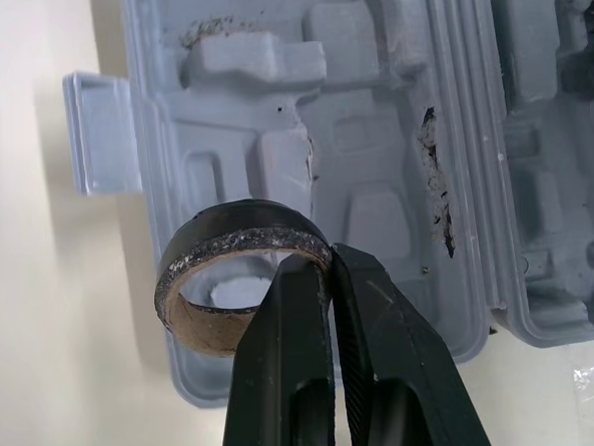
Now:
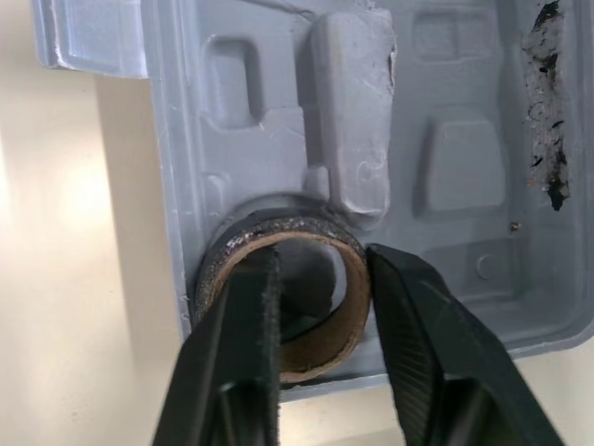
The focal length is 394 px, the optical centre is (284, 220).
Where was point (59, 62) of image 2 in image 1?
[87, 194]
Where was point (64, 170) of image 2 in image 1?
[95, 245]
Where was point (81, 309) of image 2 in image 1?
[108, 339]
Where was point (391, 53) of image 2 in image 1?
[308, 156]
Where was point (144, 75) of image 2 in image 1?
[141, 188]
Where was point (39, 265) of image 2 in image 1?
[80, 309]
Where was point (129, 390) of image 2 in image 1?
[142, 398]
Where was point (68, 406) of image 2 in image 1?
[100, 409]
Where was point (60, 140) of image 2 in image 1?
[92, 225]
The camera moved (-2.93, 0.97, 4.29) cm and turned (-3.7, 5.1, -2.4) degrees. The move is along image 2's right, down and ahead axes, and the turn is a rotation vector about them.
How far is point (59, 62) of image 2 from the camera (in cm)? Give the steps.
Same point in image 1: (87, 194)
Lens distortion: small
Without the rotation = (87, 194) rotated by (3.7, -5.1, 2.4) degrees = (41, 157)
Disparity in y = 157 - 62 = 95 px
Pixels from centre = 157 - 220 = -63 px
Depth = (focal length * move down - pixels from centre * move ahead) / disparity = (394 * 0.97 - (-63) * 4.29) / 95 = (382.18 - (-270.27)) / 95 = 652.45 / 95 = 6.9 cm
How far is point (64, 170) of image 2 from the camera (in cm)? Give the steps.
Same point in image 1: (95, 245)
Lens distortion: small
Without the rotation = (95, 245) rotated by (3.7, -5.1, 2.4) degrees = (50, 211)
Disparity in y = 211 - 170 = 41 px
Pixels from centre = 211 - 220 = -9 px
Depth = (focal length * move down - pixels from centre * move ahead) / disparity = (394 * 0.97 - (-9) * 4.29) / 41 = (382.18 - (-38.61)) / 41 = 420.79 / 41 = 10.3 cm
